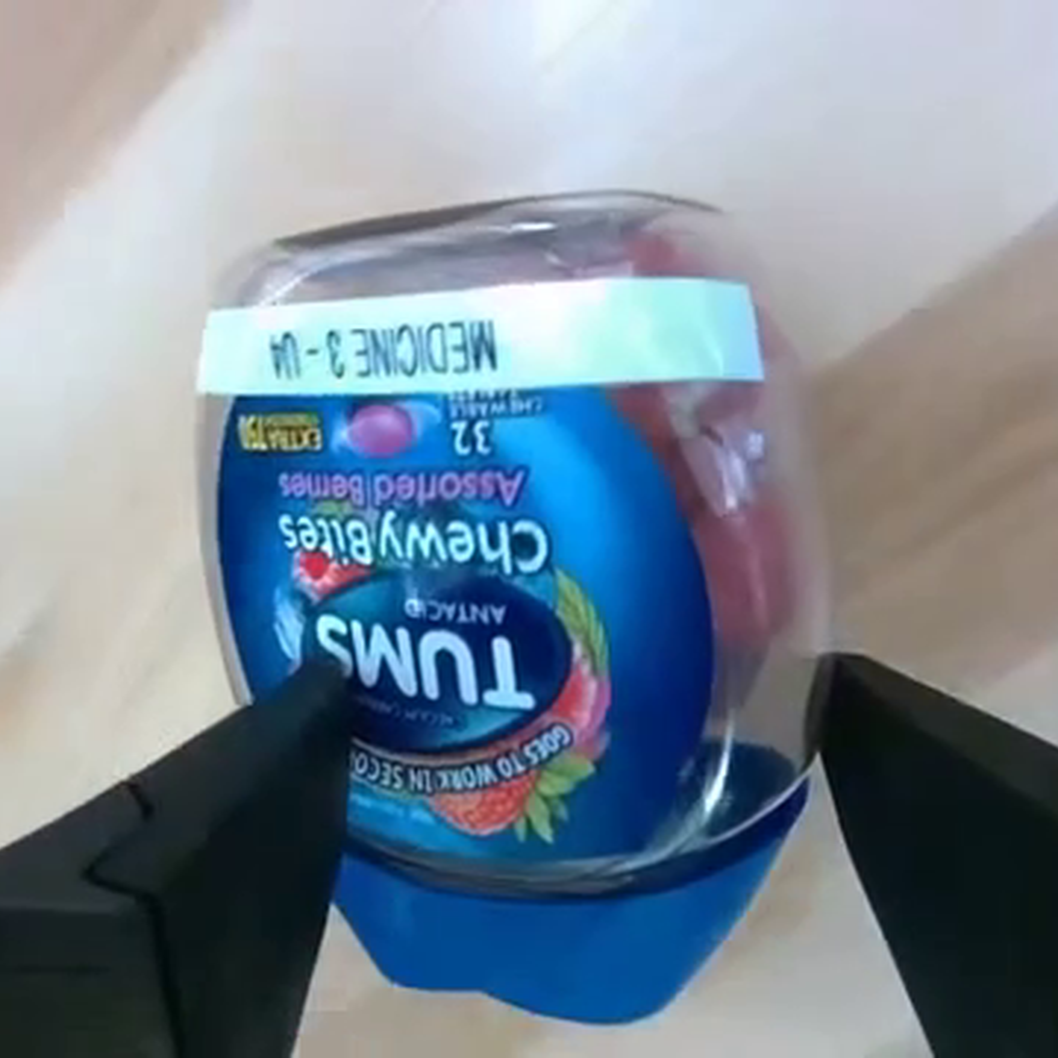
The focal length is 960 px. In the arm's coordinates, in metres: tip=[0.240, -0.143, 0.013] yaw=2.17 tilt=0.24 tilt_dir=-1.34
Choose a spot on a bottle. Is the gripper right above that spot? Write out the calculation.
Bottle: pixel (509, 527)
Going straight down, the gripper lands at: (585, 704)
Gap right in the image ≈ -0.006 m
Gap up in the image ≈ 0.025 m
Image right, in the arm's axes = (cos(yaw), sin(yaw)) = (cos(2.17), sin(2.17)) = (-0.564, 0.826)
Image up, in the arm's axes = (-sin(yaw), cos(yaw)) = (-0.826, -0.564)
Move = gap right × image right + gap up × image up = -0.006 × (-0.564, 0.826) + 0.025 × (-0.826, -0.564) = (-0.017, -0.019) m
New position = tip + move = (0.240, -0.143) + (-0.017, -0.019) = (0.223, -0.162) m
Distance to move = √((-0.017)² + (-0.019)²) = 0.025 m
Lined up (within 0.02 m)? 0.025 ≥ 0.02, so no
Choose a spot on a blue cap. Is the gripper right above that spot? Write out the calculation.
Blue cap: pixel (589, 959)
Going straight down, the gripper lands at: (585, 704)
Gap right in the image ≈ 0.003 m
Gap up in the image ≈ -0.022 m
Image right, in the arm's axes = (cos(yaw), sin(yaw)) = (cos(2.17), sin(2.17)) = (-0.564, 0.826)
Image up, in the arm's axes = (-sin(yaw), cos(yaw)) = (-0.826, -0.564)
Move = gap right × image right + gap up × image up = 0.003 × (-0.564, 0.826) + (-0.022) × (-0.826, -0.564) = (0.016, 0.015) m
New position = tip + move = (0.240, -0.143) + (0.016, 0.015) = (0.256, -0.128) m
Distance to move = √(0.016² + 0.015²) = 0.022 m
Lined up (within 0.02 m)? 0.022 ≥ 0.02, so no
